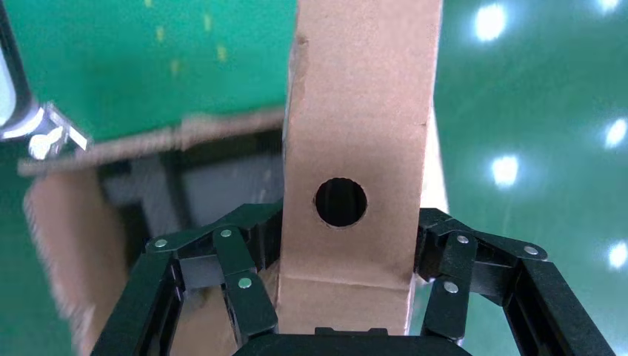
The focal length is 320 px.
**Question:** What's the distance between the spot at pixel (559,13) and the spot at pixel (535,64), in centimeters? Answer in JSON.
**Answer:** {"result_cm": 10.9}

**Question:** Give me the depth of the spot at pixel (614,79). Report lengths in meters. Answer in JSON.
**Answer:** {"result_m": 0.701}

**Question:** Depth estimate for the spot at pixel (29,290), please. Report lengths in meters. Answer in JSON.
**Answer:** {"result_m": 0.551}

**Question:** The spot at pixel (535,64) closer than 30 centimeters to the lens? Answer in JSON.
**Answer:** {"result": false}

